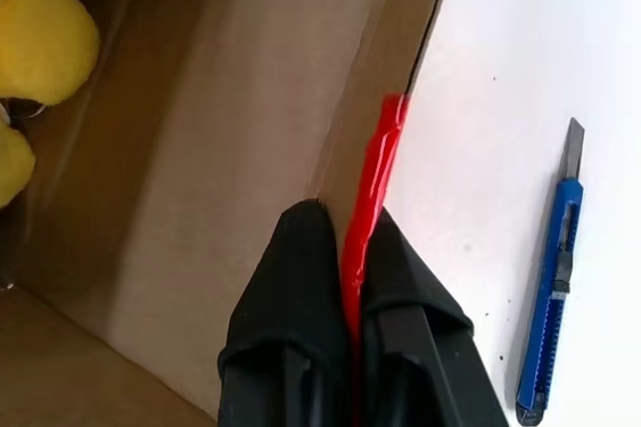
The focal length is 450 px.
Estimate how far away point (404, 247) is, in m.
0.066
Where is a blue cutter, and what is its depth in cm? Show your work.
Pixel: (548, 309)
Opposite edges: (540, 271), (570, 276)
Size in the image = √((570 − 540)² + (276 − 271)²) = 30 px
Actual size ≈ 1.6 cm
Distance = focal length × actual size ÷ size in the image = 450 × 1.6 ÷ 30 = 24.0 cm
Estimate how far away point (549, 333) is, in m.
0.229
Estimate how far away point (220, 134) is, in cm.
15.0
